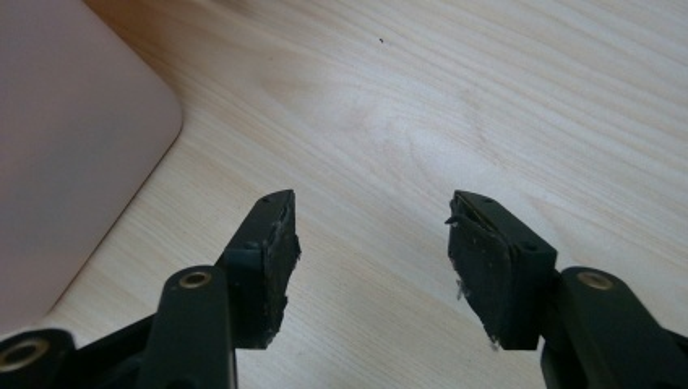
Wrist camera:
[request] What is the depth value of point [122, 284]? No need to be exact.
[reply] 18 centimeters
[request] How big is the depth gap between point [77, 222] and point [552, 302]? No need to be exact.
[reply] 9 centimeters
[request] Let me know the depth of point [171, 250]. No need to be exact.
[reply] 19 centimeters
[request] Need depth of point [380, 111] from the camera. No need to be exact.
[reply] 20 centimeters
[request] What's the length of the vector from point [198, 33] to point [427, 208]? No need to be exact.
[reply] 17 centimeters
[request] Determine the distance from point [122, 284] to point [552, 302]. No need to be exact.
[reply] 20 centimeters
